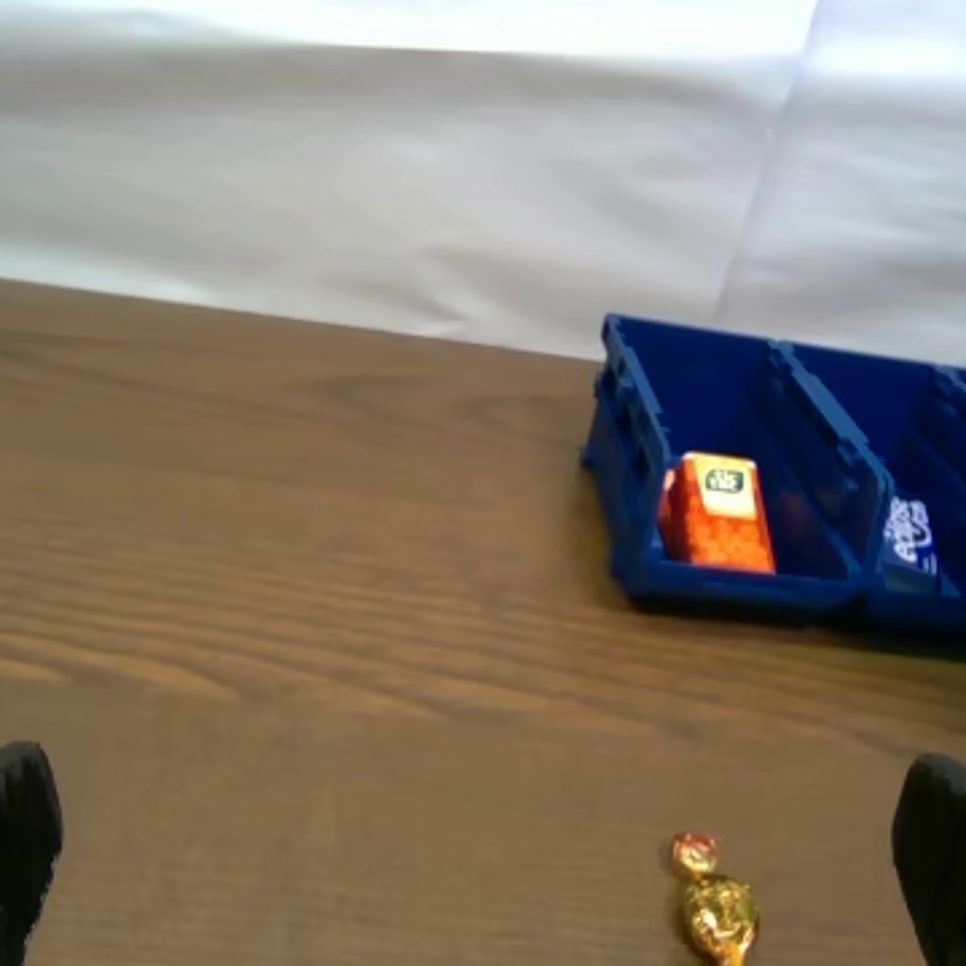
Tell me whether the tray at <747, 591> or the gold candy at <709, 900> is closer to the end effector's fingertips.

The gold candy — that one's closer.

tool tip to the orange candy at <720, 511>, distance please
In cm, please.

31.8 cm from the fingertips.

